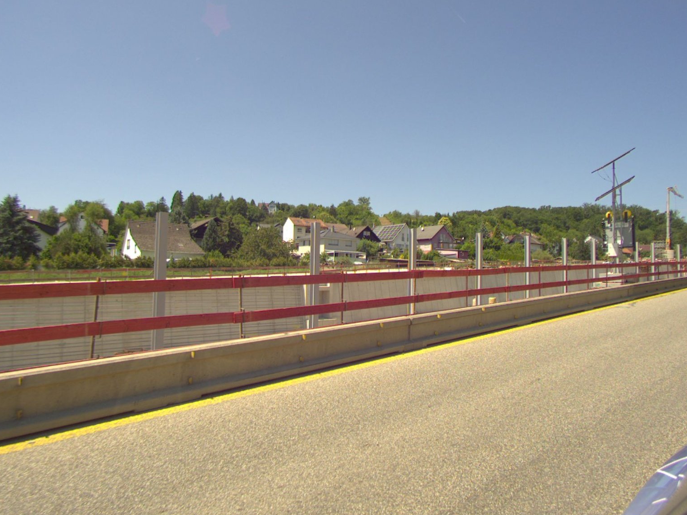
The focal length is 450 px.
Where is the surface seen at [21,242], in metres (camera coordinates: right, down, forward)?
(-44.22, -1.94, 58.36)

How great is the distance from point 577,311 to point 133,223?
2714 inches

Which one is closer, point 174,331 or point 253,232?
point 174,331

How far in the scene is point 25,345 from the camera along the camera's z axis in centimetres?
2559

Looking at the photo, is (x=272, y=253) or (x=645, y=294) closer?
(x=645, y=294)

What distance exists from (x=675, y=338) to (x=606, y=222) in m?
17.0

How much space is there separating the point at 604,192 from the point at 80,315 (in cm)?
3073

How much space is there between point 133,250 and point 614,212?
61.0 meters

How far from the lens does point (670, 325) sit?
32.2 ft

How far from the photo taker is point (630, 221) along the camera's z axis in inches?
898

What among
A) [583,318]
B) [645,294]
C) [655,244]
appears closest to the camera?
[583,318]

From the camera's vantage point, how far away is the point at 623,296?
15.0m

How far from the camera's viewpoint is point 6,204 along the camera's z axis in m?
57.8

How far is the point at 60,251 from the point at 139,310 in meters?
35.8

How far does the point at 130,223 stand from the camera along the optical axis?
68.0 meters

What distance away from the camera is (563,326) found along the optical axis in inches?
380

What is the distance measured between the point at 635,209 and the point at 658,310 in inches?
483

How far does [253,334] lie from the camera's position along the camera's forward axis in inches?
1433

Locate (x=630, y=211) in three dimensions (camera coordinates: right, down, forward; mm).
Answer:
(13833, -2139, 22634)

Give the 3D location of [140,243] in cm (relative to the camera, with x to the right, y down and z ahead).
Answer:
(-2994, -203, 6353)

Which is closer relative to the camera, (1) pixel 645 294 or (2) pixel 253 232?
(1) pixel 645 294

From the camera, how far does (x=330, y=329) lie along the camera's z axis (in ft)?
135

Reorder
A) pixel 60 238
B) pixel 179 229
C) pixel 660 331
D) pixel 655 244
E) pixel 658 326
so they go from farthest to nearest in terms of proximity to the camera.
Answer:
pixel 179 229, pixel 60 238, pixel 655 244, pixel 658 326, pixel 660 331
